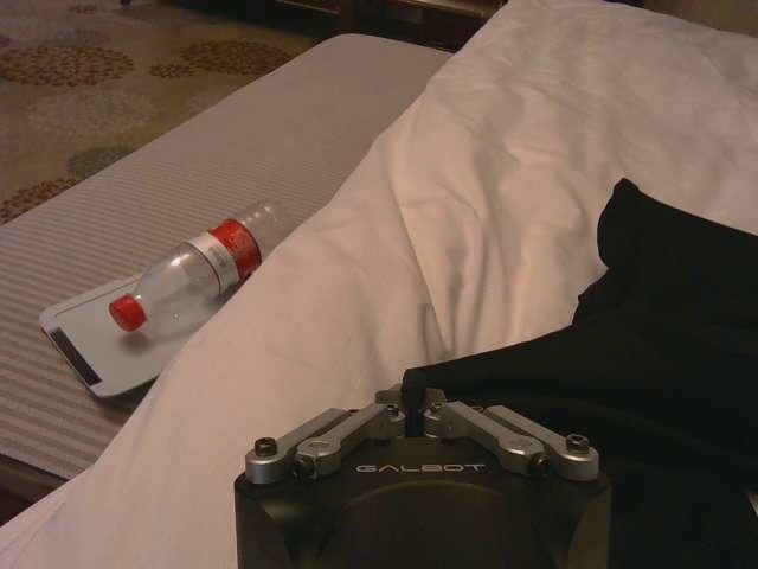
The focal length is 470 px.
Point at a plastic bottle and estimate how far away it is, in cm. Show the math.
Pixel: (201, 269)
Edges: (138, 329), (274, 202)
Apparent span = sqrt((274 - 138)**2 + (329 - 202)**2) = 186 px
Real span ~ 20.0 cm
Depth = focal length * real span / apparent span = 470 * 20.0 / 186 = 50.5 cm
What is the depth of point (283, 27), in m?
2.815
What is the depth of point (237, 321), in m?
0.244
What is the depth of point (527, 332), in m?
0.297
